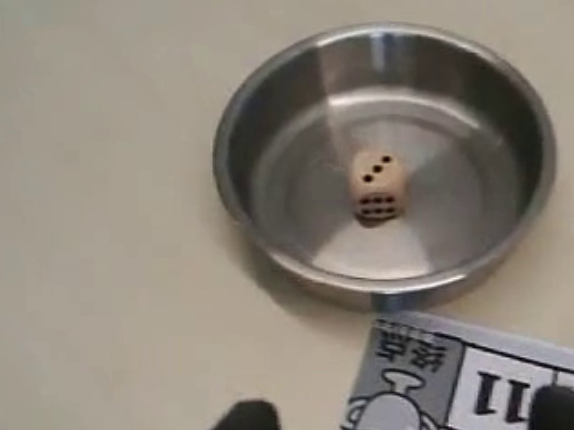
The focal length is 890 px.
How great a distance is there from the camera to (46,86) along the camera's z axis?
579 mm

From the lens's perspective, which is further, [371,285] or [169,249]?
[169,249]

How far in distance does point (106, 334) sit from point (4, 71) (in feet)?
0.693

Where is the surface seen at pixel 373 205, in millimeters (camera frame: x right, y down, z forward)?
(46, -5, 480)

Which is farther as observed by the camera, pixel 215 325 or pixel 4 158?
pixel 4 158

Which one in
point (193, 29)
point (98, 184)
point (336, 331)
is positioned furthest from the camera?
point (193, 29)

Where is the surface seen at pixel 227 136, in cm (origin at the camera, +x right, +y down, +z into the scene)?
(-3.1, -4.1, 48.0)

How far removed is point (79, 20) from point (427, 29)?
0.782ft

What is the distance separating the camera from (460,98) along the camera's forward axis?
52.3 cm

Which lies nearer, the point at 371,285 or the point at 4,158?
the point at 371,285

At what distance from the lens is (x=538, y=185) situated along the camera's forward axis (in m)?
0.441

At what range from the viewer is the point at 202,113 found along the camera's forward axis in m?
0.553

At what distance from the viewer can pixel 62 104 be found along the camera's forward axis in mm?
569

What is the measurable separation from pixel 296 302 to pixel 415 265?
2.58 inches

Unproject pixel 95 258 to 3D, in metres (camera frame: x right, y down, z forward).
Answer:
(-0.103, 0.024, 0.499)

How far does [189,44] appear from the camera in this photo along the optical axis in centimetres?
59.0

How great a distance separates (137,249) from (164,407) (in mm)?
96

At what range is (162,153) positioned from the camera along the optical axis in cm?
53.8

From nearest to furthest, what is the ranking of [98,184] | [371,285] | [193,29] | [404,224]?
[371,285]
[404,224]
[98,184]
[193,29]

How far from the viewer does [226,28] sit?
59.6cm

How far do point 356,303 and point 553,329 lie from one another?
10.1 cm

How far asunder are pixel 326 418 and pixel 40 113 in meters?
0.269

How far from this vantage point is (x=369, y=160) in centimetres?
48.0
